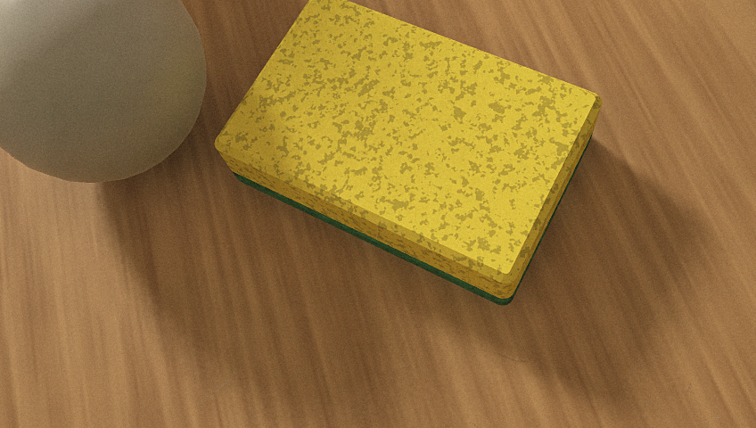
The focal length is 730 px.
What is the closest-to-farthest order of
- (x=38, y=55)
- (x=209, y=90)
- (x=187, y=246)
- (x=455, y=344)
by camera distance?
1. (x=38, y=55)
2. (x=455, y=344)
3. (x=187, y=246)
4. (x=209, y=90)

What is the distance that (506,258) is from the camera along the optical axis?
0.187 metres

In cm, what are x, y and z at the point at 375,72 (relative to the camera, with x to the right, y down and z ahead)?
(-0.1, -4.1, 21.3)

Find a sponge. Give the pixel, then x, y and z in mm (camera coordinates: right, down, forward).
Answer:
(412,143), at (10, -20, 203)

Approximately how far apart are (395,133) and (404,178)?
1.4 cm

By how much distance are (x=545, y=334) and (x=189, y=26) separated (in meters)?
0.132

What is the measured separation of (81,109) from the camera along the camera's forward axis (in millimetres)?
186

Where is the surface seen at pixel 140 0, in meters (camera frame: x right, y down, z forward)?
(-0.063, -0.056, 0.193)

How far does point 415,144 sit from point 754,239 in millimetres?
99

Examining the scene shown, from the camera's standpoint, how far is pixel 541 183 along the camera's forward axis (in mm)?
193

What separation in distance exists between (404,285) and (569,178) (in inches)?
2.21

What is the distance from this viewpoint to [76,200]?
0.236 meters

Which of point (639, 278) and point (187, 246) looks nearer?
point (639, 278)

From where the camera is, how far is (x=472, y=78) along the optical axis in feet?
0.684

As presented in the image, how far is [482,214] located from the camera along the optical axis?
0.192 m

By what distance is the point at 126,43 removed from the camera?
0.615 feet

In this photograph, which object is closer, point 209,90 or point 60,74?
point 60,74

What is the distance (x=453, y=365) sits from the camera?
0.662 ft
